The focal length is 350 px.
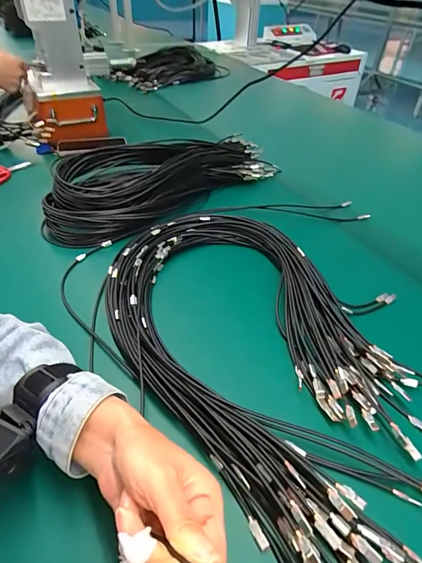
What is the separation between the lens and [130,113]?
109.9 centimetres

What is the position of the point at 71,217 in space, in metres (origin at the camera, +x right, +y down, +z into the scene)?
(-0.233, -0.107, 0.590)

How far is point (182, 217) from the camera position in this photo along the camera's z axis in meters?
0.62

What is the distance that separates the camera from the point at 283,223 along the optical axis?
2.270 ft

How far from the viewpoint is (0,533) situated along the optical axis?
29.6cm

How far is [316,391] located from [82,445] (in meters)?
0.24

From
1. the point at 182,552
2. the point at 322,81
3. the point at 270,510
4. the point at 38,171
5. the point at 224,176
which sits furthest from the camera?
the point at 322,81

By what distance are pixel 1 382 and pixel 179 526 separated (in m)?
0.20

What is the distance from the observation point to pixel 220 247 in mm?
605

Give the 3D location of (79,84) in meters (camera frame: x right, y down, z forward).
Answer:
(-0.339, -0.509, 0.911)

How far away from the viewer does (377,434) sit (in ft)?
1.18

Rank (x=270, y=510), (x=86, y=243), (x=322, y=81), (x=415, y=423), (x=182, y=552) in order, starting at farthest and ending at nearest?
1. (x=322, y=81)
2. (x=86, y=243)
3. (x=415, y=423)
4. (x=270, y=510)
5. (x=182, y=552)

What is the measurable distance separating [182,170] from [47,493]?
0.58 metres

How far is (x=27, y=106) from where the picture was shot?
3.269 ft

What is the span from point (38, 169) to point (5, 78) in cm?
22.8

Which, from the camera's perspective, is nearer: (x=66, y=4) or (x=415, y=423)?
(x=415, y=423)

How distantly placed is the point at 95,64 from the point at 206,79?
0.69m

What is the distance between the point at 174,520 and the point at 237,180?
0.67 m

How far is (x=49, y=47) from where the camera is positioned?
85.4 cm

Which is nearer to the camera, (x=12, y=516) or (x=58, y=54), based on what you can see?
(x=12, y=516)

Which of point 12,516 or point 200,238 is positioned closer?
point 12,516

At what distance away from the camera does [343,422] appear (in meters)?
0.37

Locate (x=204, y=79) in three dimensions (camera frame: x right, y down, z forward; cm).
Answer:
(-3.0, -86.5, 151.2)
